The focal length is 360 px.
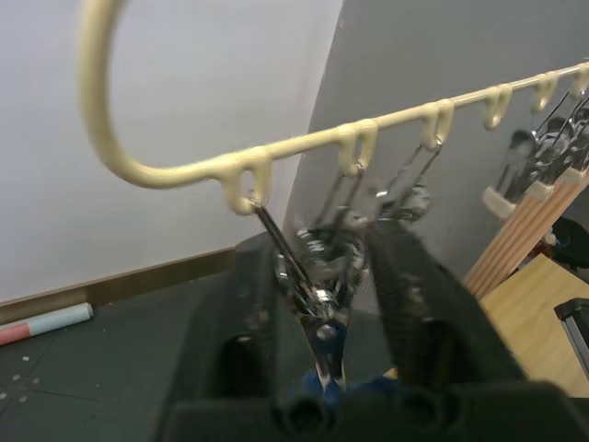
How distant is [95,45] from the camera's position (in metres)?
0.10

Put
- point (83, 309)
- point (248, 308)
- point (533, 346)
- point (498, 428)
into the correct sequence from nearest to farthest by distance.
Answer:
point (498, 428)
point (248, 308)
point (533, 346)
point (83, 309)

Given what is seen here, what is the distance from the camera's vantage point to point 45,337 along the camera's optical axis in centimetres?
90.4

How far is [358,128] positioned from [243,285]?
0.08 metres

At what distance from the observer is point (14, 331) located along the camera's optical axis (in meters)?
0.85

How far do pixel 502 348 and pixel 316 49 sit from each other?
94.9cm

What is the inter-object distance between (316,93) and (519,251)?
2.241ft

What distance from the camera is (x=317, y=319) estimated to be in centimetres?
11.2

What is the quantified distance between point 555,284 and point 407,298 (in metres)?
0.57

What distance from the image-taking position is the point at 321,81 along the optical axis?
0.92m

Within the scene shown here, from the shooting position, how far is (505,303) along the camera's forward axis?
46.0 cm

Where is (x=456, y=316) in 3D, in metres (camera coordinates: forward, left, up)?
(0.067, -0.030, -0.018)

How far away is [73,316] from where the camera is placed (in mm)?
932

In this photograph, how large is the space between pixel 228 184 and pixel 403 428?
9.0cm

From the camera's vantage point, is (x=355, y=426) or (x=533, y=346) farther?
(x=533, y=346)

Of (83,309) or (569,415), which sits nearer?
(569,415)

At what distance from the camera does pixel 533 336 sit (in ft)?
1.39

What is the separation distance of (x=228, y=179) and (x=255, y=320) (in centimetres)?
6.1

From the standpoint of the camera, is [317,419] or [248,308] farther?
[248,308]

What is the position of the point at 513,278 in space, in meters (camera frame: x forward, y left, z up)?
(0.509, -0.307, -0.087)

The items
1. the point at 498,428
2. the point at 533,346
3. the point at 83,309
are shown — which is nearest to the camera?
the point at 498,428

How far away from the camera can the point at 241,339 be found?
6.6 cm

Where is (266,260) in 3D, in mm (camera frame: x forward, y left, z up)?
(89, 8, -10)
